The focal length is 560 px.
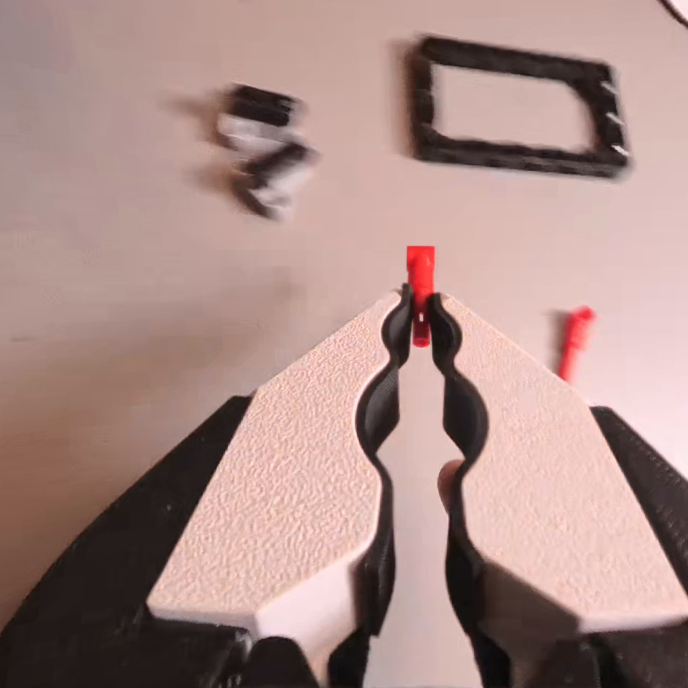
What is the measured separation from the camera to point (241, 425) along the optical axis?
93mm

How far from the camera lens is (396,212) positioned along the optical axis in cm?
20.5

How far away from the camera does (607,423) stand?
8.5 cm

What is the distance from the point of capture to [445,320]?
12.0 centimetres

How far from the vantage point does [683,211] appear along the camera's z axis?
0.22 m

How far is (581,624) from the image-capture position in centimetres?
5.9

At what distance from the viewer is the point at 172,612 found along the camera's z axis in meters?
0.07
